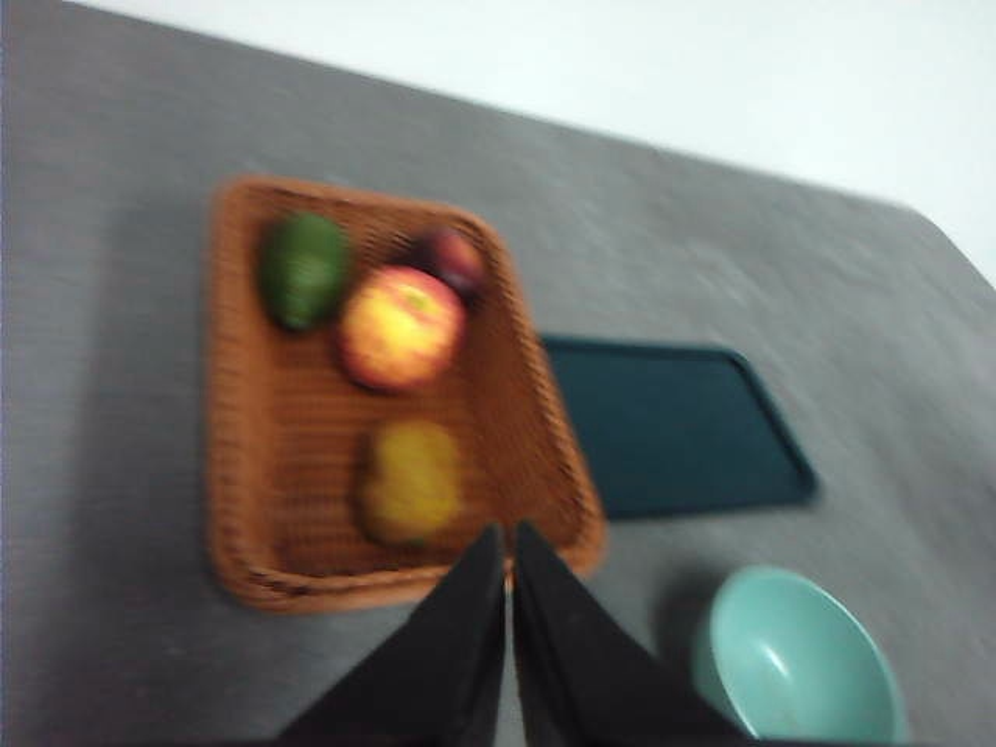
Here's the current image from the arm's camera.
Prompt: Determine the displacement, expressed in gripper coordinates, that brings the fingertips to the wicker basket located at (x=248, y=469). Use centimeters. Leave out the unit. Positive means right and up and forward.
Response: -12.4, -8.8, 19.2

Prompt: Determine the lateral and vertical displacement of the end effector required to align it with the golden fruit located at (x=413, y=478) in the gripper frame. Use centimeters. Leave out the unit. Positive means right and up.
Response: -5.1, -10.5

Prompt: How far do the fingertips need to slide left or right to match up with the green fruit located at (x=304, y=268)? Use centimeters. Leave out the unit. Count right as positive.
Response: -12.4

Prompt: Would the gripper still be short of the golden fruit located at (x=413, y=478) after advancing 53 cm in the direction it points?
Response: no

